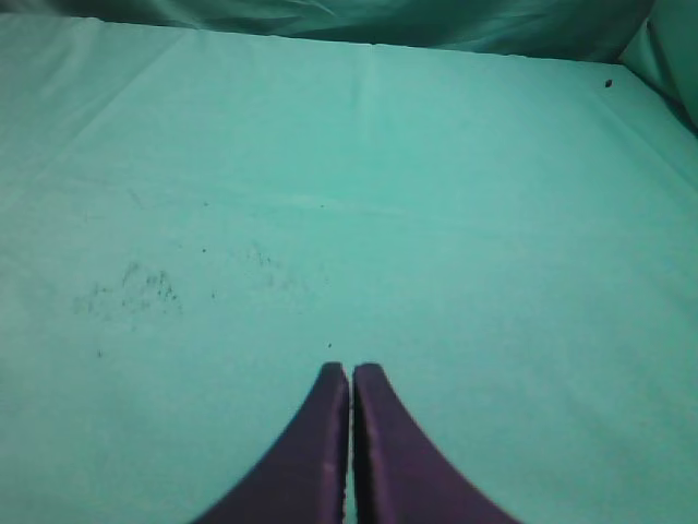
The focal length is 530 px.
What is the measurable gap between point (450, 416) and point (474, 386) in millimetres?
23

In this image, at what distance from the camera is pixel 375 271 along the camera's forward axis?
0.346 metres

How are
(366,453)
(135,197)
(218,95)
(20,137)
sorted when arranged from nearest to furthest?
(366,453) → (135,197) → (20,137) → (218,95)

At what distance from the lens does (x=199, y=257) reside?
1.150ft

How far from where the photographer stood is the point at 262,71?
59.6cm

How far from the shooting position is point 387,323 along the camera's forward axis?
310 mm

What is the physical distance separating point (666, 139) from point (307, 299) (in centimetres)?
38.9

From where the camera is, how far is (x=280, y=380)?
278mm

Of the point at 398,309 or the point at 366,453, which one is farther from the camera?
the point at 398,309

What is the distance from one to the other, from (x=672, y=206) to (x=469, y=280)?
0.630 feet

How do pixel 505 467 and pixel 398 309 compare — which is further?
pixel 398 309

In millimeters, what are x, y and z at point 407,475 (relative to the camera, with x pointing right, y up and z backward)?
(8, -32, -74)

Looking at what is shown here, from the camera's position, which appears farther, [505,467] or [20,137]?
[20,137]

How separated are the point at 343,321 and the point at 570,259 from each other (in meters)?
0.164

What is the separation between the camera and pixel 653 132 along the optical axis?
0.512 meters

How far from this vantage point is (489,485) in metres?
0.239

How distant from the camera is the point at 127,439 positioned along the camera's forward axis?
0.820 ft

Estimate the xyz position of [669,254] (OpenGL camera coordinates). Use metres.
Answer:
(0.217, -0.008, -0.368)

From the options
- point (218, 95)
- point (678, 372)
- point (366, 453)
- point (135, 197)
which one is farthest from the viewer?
point (218, 95)

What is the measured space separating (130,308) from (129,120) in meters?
0.247

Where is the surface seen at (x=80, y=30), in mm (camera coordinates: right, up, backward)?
(-340, 267, -678)

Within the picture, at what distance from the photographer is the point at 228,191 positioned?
16.19 inches

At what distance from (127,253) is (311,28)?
1.534 ft
